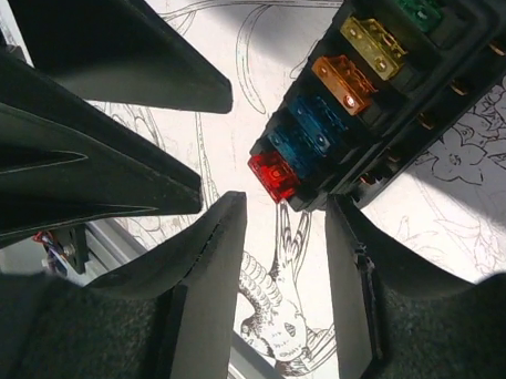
am I lined up on the fuse box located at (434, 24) to within 4 cm
(Y/N) Answer: N
remaining gripper advance to the fuse box? Answer: 0.8 cm
